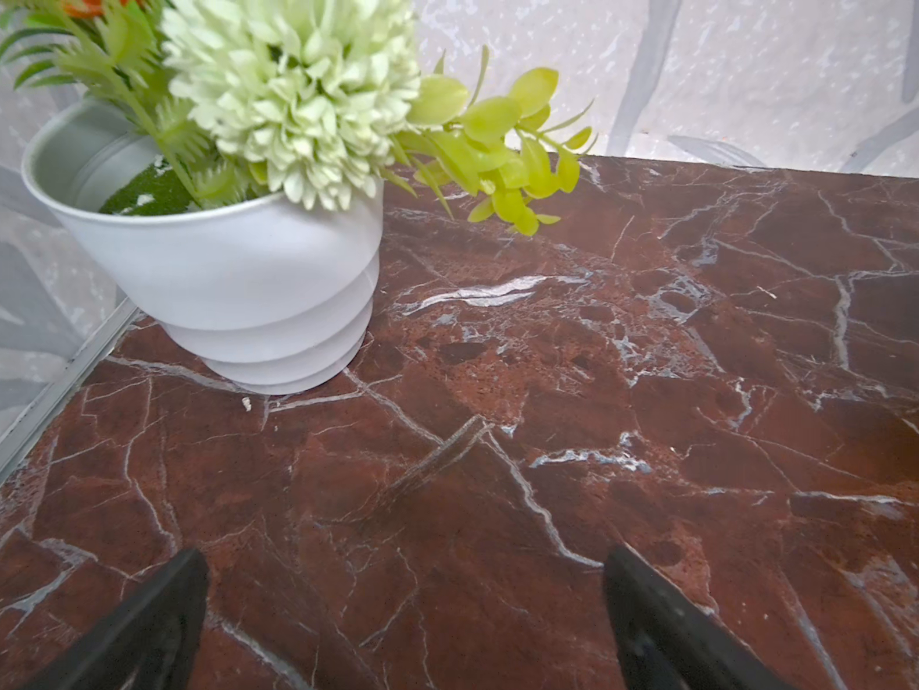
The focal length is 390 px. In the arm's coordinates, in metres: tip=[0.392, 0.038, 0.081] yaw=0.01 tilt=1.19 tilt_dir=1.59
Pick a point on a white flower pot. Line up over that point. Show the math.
White flower pot: pixel (254, 277)
Where the gripper would land: (414, 621)
Offset right in the picture: about -0.051 m
Offset up in the picture: about 0.079 m
Picture right, in the arm's axes = (cos(yaw), sin(yaw)) = (cos(0.01), sin(0.01)) = (1.000, 0.010)
Picture up, in the arm's axes = (-sin(yaw), cos(yaw)) = (-0.010, 1.000)
Move = offset right * picture right + offset up * picture up = -0.051 * (1.000, 0.010) + 0.079 * (-0.010, 1.000) = (-0.052, 0.078) m
New position = tip + move = (0.392, 0.038) + (-0.052, 0.078) = (0.340, 0.116) m
Distance to move = sqrt((-0.052)^2 + 0.078^2) = 0.094 m
Lined up already (within 0.02 m)? 0.094 >= 0.02, so no
